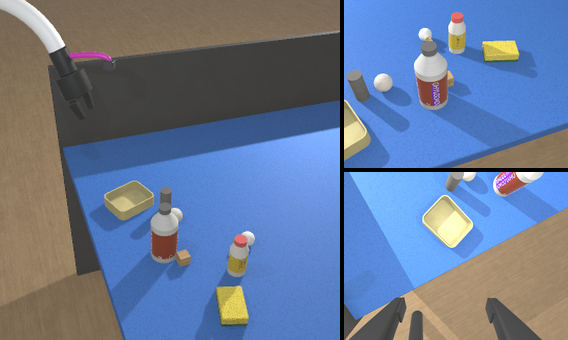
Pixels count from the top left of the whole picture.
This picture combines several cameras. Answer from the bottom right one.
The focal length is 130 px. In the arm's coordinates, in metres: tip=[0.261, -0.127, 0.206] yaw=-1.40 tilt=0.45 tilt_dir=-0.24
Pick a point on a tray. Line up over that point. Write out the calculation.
Tray: at (447, 221)
Going straight down, the gripper lands at: (429, 262)
Offset right in the image ≈ 0.053 m
Offset up in the image ≈ 0.119 m
Image right, in the arm's axes = (cos(yaw), sin(yaw)) = (cos(-1.40), sin(-1.40)) = (0.170, -0.985)
Image up, in the arm's axes = (-sin(yaw), cos(yaw)) = (0.985, 0.170)
Move = offset right × image right + offset up × image up = 0.053 × (0.170, -0.985) + 0.119 × (0.985, 0.170) = (0.126, -0.032) m
New position = tip + move = (0.261, -0.127) + (0.126, -0.032) = (0.387, -0.159) m
Length of the move = √(0.126² + (-0.032)²) = 0.130 m
Lined up to begin with (within 0.02 m)? 0.130 ≥ 0.02, so no
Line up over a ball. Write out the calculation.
Ball: at (469, 176)
Going straight down, the gripper lands at: (429, 262)
Offset right in the image ≈ 0.105 m
Offset up in the image ≈ 0.233 m
Image right, in the arm's axes = (cos(yaw), sin(yaw)) = (cos(-1.40), sin(-1.40)) = (0.170, -0.985)
Image up, in the arm's axes = (-sin(yaw), cos(yaw)) = (0.985, 0.170)
Move = offset right × image right + offset up × image up = 0.105 × (0.170, -0.985) + 0.233 × (0.985, 0.170) = (0.247, -0.064) m
New position = tip + move = (0.261, -0.127) + (0.247, -0.064) = (0.508, -0.191) m
Length of the move = √(0.247² + (-0.064)²) = 0.255 m
Lined up to begin with (within 0.02 m)? 0.255 ≥ 0.02, so no
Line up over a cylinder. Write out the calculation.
Cylinder: at (453, 180)
Going straight down, the gripper lands at: (429, 262)
Offset right in the image ≈ 0.057 m
Offset up in the image ≈ 0.205 m
Image right, in the arm's axes = (cos(yaw), sin(yaw)) = (cos(-1.40), sin(-1.40)) = (0.170, -0.985)
Image up, in the arm's axes = (-sin(yaw), cos(yaw)) = (0.985, 0.170)
Move = offset right × image right + offset up × image up = 0.057 × (0.170, -0.985) + 0.205 × (0.985, 0.170) = (0.212, -0.021) m
New position = tip + move = (0.261, -0.127) + (0.212, -0.021) = (0.473, -0.148) m
Length of the move = √(0.212² + (-0.021)²) = 0.213 m
Lined up to begin with (within 0.02 m)? 0.213 ≥ 0.02, so no
